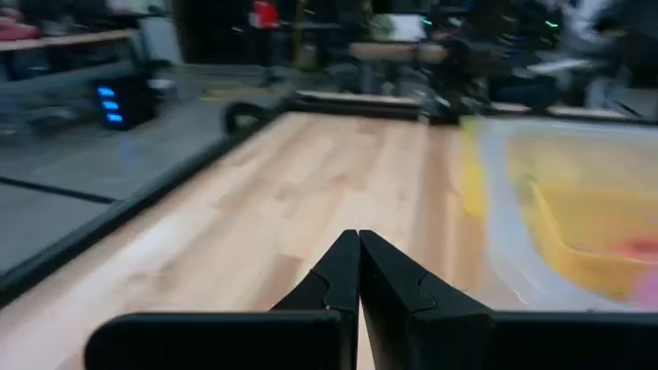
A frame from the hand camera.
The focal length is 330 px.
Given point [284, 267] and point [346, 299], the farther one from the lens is point [284, 267].
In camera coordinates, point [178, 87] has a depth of 4.63 m.
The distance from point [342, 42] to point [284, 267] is 5.13 m.
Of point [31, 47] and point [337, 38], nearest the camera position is point [31, 47].
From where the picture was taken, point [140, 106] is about 3.36 m away.
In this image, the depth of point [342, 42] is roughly 4.93 m.
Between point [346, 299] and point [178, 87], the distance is 5.24 m.
